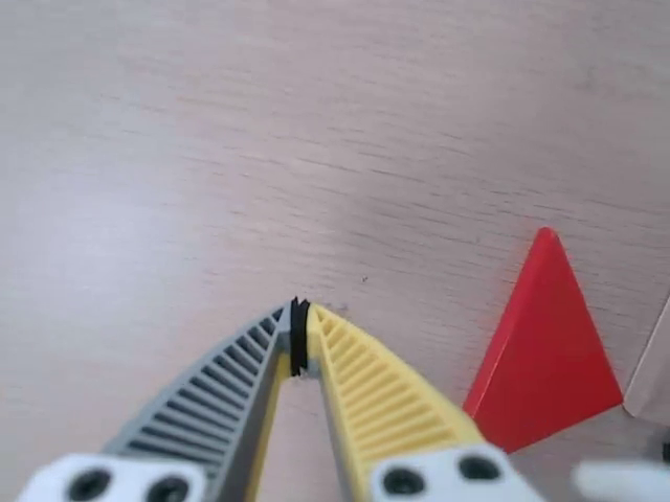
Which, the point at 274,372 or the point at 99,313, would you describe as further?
the point at 99,313

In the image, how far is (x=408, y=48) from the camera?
13.4 cm

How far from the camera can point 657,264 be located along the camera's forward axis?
0.503 ft

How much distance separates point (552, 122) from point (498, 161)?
18 mm

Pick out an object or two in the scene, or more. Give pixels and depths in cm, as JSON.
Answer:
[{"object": "red triangle", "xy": [544, 345], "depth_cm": 15.6}]

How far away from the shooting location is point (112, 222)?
5.83 inches

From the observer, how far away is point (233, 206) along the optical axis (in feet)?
0.48

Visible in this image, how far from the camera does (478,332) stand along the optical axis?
16.2 centimetres

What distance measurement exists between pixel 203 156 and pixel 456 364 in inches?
4.31

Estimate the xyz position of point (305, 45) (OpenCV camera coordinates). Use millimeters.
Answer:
(-5, -56, 133)

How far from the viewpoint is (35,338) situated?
160mm

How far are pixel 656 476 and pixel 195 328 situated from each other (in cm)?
18.2

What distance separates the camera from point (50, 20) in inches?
5.21

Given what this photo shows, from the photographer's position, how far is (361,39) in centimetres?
13.3

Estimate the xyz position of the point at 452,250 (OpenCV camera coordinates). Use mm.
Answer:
(41, 2, 152)

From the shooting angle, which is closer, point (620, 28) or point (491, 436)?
point (620, 28)

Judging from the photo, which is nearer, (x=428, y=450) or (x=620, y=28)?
(x=428, y=450)
